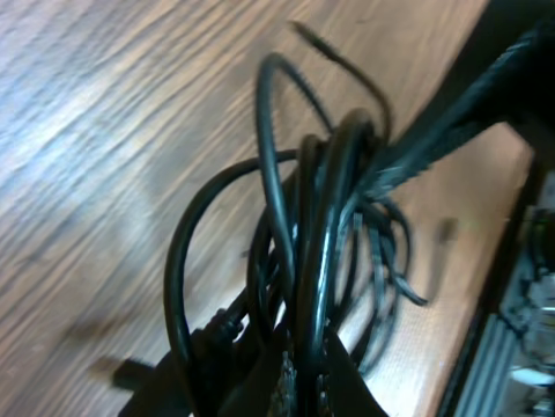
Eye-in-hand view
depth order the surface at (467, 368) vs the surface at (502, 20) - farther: The surface at (467, 368)
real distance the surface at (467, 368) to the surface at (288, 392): 13 inches
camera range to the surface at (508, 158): 15 inches
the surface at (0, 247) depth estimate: 7 inches
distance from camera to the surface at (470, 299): 14 inches
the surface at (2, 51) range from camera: 7 inches
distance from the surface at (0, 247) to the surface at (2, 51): 4 inches
